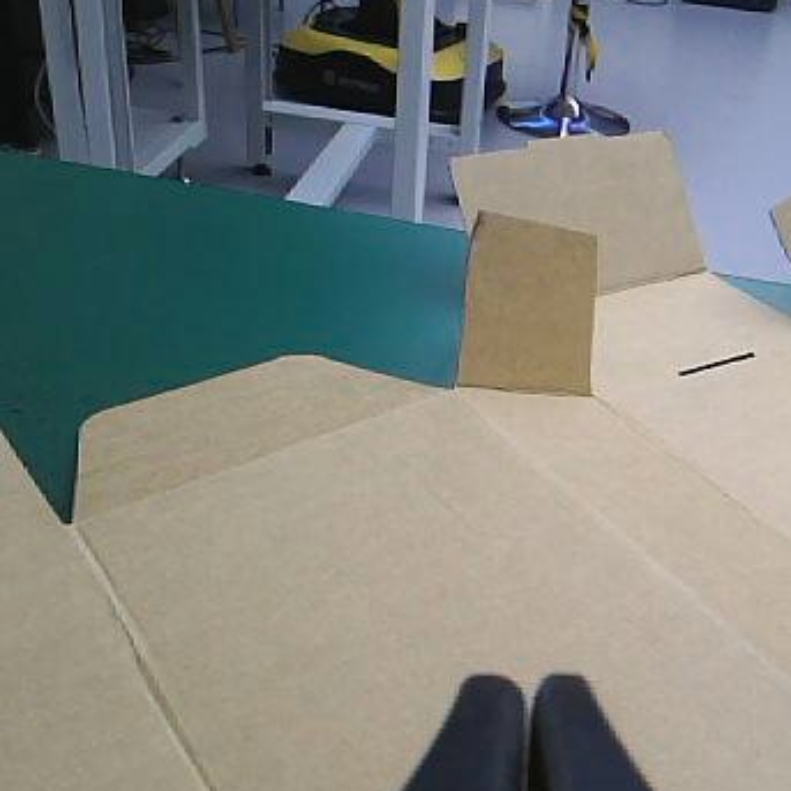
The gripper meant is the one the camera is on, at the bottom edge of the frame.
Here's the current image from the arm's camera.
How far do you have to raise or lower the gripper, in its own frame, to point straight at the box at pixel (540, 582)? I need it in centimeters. 14.2 cm down
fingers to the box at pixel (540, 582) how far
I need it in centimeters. About 35.0 cm
